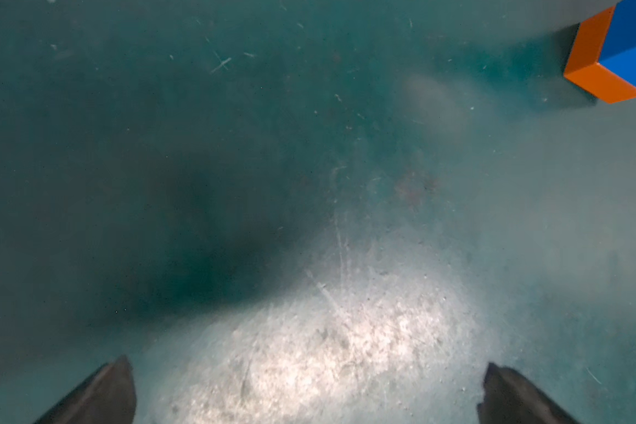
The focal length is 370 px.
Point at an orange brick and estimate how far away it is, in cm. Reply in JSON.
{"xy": [586, 73], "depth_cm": 18.0}
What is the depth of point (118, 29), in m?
0.132
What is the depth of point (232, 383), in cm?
14.2
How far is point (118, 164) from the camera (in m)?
0.131
